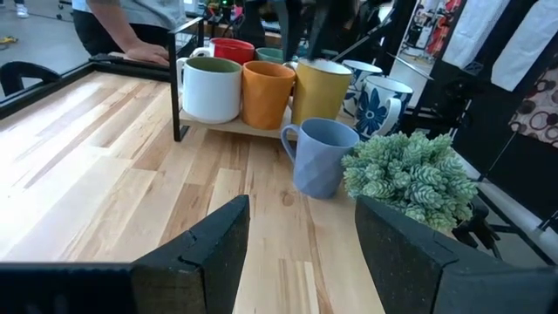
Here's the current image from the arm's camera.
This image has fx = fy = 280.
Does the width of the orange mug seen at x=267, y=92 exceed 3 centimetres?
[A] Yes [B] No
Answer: A
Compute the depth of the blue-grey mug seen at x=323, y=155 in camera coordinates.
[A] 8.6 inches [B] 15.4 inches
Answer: B
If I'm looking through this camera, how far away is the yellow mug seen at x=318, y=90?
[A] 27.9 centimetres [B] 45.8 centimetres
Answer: B
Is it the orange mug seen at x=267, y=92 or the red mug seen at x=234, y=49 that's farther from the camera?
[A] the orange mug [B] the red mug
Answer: B
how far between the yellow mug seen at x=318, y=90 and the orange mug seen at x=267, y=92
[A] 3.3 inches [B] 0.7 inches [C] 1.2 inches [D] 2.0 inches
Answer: A
